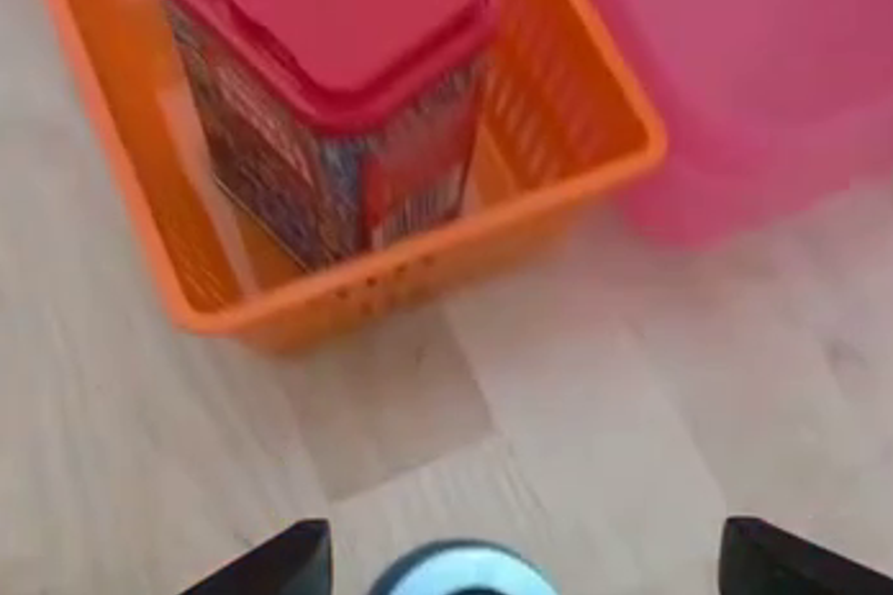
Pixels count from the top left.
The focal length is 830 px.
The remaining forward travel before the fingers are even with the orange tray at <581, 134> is 11.6 cm.
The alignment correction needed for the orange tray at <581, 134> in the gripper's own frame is 2.2 cm right and 4.7 cm up.
